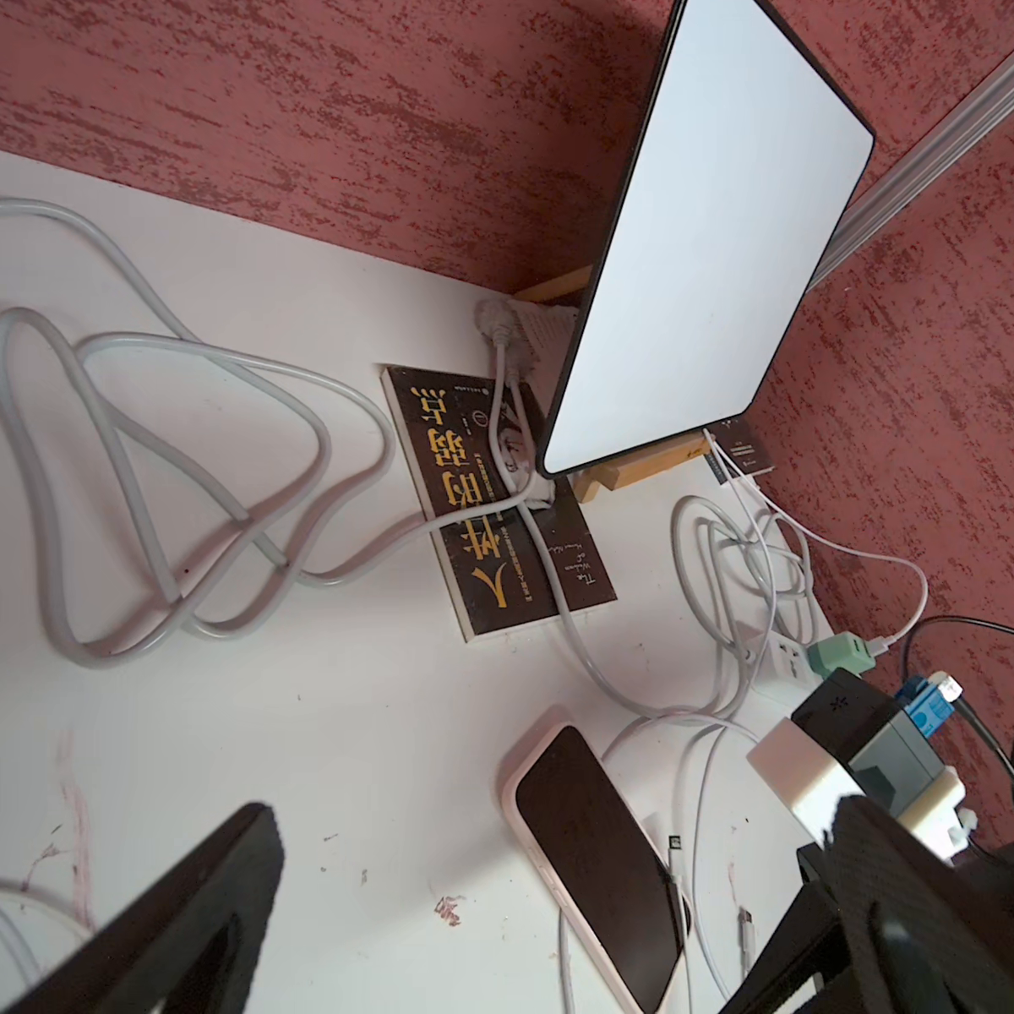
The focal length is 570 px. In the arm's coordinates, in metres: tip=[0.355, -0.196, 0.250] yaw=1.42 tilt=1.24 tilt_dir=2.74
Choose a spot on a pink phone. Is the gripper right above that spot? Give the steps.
Pink phone: at (586, 842)
Where the gripper would land: (229, 936)
Gap right in the picture ≈ 0.184 m
Gap up in the picture ≈ 0.051 m
Picture right, in the arm's axes = (cos(yaw), sin(yaw)) = (cos(1.42), sin(1.42)) = (0.150, 0.989)
Picture up, in the arm's axes = (-sin(yaw), cos(yaw)) = (-0.989, 0.150)
Move = gap right × picture right + gap up × picture up = 0.184 × (0.150, 0.989) + 0.051 × (-0.989, 0.150) = (-0.023, 0.190) m
Target = tip + move = (0.355, -0.196) + (-0.023, 0.190) = (0.332, -0.006) m
Length of the move = √((-0.023)² + 0.190²) = 0.191 m
Lined up (within 0.02 m)? 0.191 ≥ 0.02, so no
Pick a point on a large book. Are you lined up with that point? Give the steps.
Large book: at (439, 406)
Where the gripper would land: (229, 936)
Gap right in the picture ≈ 0.041 m
Gap up in the picture ≈ 0.323 m
Picture right, in the arm's axes = (cos(yaw), sin(yaw)) = (cos(1.42), sin(1.42)) = (0.150, 0.989)
Picture up, in the arm's axes = (-sin(yaw), cos(yaw)) = (-0.989, 0.150)
Move = gap right × picture right + gap up × picture up = 0.041 × (0.150, 0.989) + 0.323 × (-0.989, 0.150) = (-0.313, 0.089) m
Target = tip + move = (0.355, -0.196) + (-0.313, 0.089) = (0.042, -0.107) m
Length of the move = √((-0.313)² + 0.089²) = 0.325 m
Lined up (within 0.02 m)? 0.325 ≥ 0.02, so no
